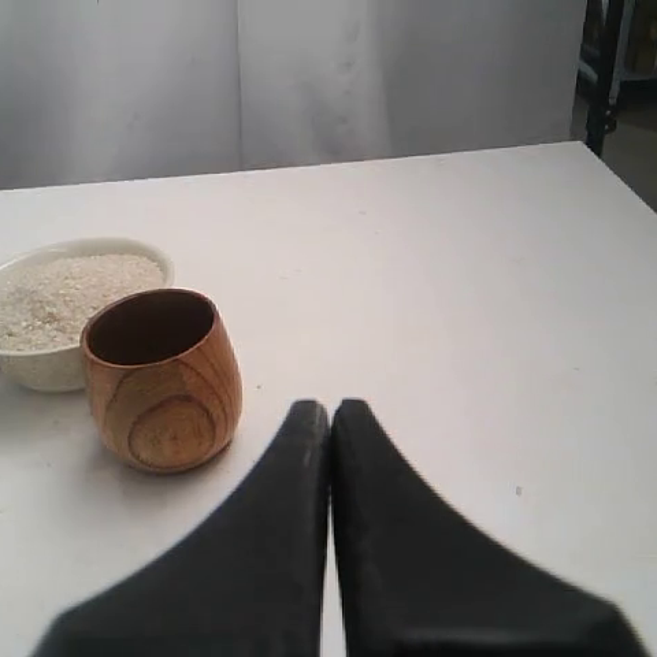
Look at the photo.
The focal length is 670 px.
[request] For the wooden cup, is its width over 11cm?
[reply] Nope.
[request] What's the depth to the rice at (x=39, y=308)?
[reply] About 37cm.
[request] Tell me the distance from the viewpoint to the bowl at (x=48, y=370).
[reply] About 37cm.
